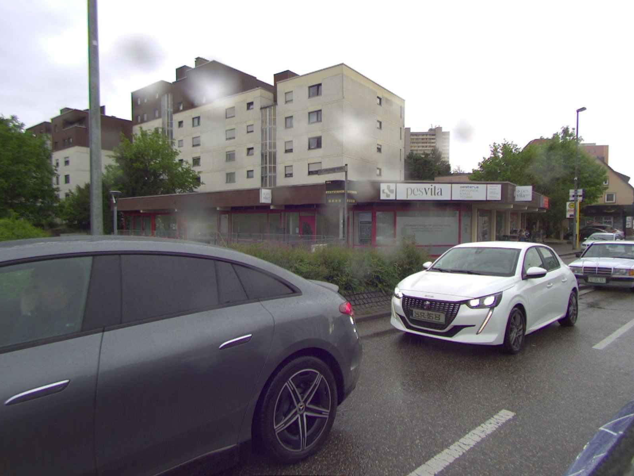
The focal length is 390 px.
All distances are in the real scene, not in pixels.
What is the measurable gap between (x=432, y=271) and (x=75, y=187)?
6468 centimetres

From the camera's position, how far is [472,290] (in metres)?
5.20

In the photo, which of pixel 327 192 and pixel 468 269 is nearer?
pixel 468 269

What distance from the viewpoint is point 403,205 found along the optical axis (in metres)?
21.9

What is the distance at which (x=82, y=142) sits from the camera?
57792 millimetres

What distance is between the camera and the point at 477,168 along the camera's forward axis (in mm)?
48710

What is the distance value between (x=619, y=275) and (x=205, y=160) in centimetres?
4955

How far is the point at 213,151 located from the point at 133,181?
1645 cm

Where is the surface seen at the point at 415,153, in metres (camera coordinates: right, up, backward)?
(17.19, 14.20, -69.44)

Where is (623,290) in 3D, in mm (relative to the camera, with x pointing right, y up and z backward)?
(8375, -1387, -11251)

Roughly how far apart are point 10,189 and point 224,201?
24.0 m

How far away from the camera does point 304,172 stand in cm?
4342

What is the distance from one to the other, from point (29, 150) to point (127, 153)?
8281mm

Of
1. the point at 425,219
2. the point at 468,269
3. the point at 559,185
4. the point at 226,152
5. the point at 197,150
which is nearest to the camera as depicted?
the point at 468,269

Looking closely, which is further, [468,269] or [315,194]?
[315,194]

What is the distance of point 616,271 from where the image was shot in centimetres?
1114

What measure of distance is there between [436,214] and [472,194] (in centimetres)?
219

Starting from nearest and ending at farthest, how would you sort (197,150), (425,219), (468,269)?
(468,269), (425,219), (197,150)

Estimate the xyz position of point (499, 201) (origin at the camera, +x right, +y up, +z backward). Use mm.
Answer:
(10279, 2007, -22768)

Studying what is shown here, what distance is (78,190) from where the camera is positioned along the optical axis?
5619 cm

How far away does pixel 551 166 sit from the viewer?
4291cm

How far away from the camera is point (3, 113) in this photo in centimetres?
608

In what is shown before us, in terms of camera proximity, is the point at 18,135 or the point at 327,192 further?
the point at 18,135
